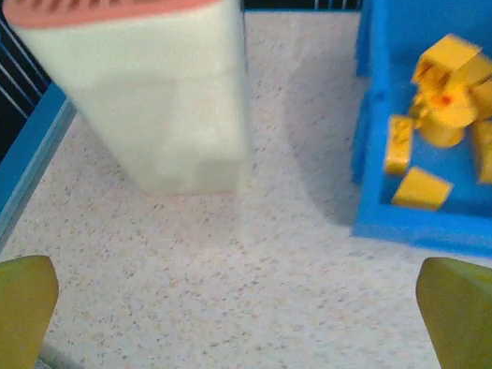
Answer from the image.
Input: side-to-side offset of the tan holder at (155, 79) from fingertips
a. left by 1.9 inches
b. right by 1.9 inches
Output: a
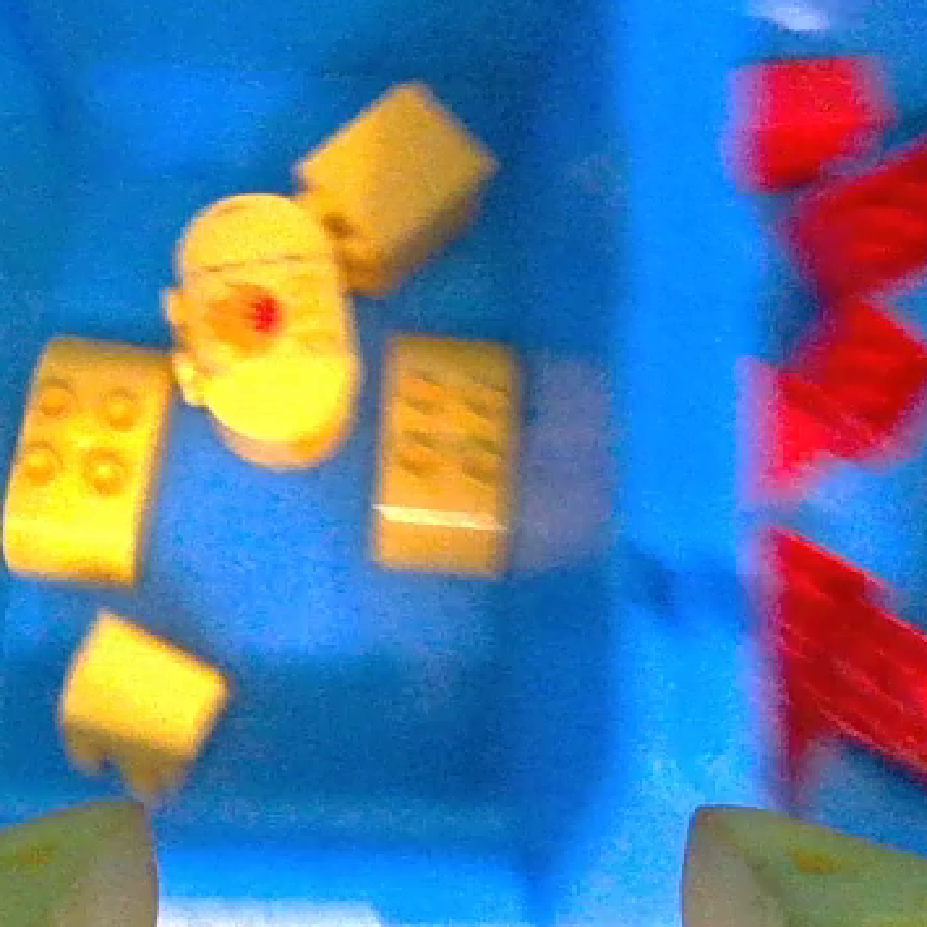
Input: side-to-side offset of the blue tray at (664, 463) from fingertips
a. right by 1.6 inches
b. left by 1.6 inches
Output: a
